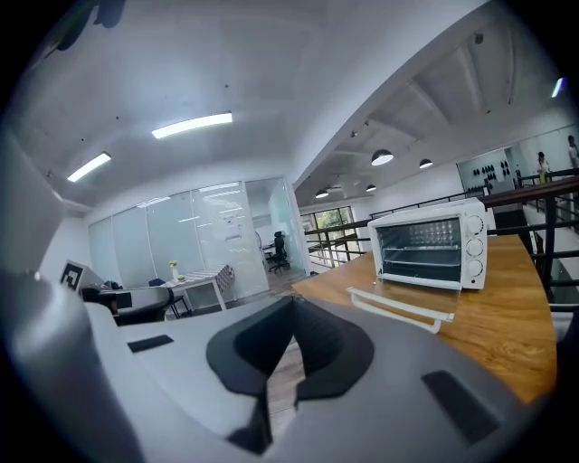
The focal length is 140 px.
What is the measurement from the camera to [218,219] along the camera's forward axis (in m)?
2.591

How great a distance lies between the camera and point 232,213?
2.675 meters

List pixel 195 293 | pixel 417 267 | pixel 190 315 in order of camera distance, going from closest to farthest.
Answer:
pixel 417 267 < pixel 190 315 < pixel 195 293

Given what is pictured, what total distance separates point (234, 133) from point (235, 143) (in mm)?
239

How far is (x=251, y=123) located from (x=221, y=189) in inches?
64.74

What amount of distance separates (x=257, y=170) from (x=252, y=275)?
2316 millimetres

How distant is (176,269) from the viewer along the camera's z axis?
1.756 meters

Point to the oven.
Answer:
(430, 243)

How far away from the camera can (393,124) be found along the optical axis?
3.161 m

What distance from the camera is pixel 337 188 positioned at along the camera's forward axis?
222.18 inches

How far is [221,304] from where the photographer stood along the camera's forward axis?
5.135 feet

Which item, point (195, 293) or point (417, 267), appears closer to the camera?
point (417, 267)

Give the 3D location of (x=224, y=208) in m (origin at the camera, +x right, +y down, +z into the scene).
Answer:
(-1.407, -0.421, 2.645)

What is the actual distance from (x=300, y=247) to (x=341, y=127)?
7.837 feet

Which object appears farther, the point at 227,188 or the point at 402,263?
the point at 227,188

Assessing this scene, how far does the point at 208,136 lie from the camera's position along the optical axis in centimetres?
239.3

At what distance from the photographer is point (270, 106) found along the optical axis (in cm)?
218.9

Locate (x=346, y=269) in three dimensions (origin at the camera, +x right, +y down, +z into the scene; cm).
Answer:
(33.5, 25.5, 79.2)
